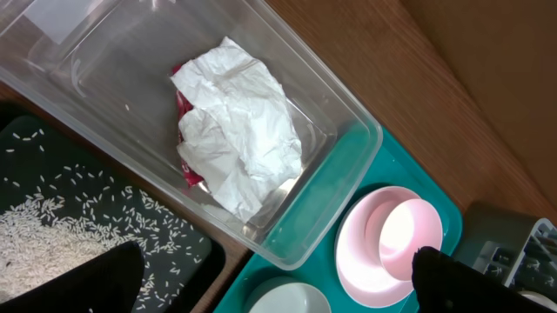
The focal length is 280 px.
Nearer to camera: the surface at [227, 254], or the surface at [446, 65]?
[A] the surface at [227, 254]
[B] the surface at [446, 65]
A
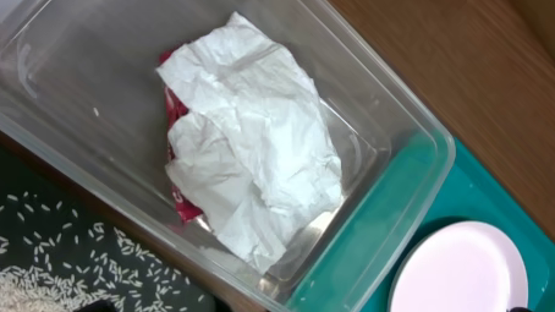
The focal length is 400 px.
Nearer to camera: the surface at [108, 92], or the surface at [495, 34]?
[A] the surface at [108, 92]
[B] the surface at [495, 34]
A
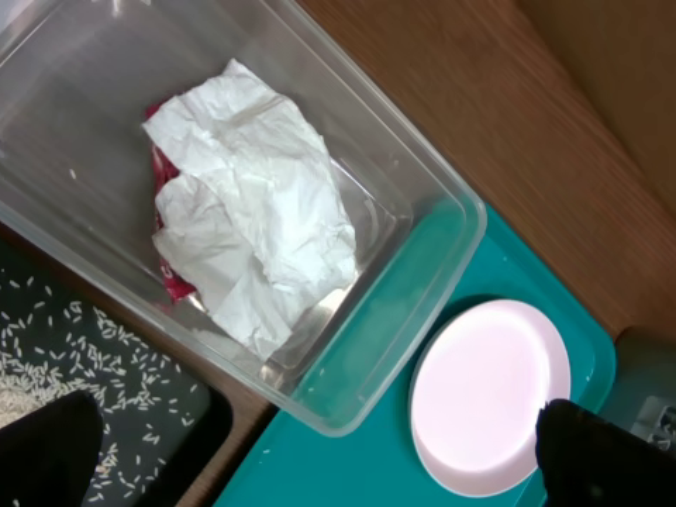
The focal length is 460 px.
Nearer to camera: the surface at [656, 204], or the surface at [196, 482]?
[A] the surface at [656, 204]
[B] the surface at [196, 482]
B
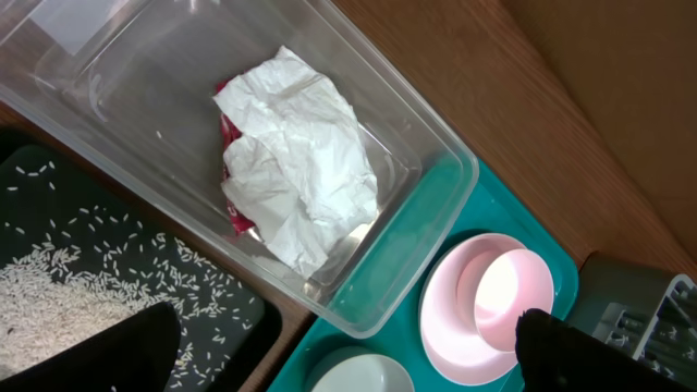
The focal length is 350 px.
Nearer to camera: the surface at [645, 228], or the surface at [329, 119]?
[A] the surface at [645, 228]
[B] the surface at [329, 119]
B
